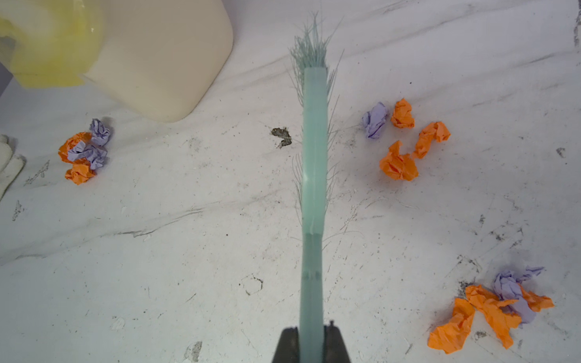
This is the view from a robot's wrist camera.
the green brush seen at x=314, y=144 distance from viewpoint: 101 millimeters
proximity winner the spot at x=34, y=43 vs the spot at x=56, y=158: The spot at x=34, y=43
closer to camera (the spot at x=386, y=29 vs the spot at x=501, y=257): The spot at x=501, y=257
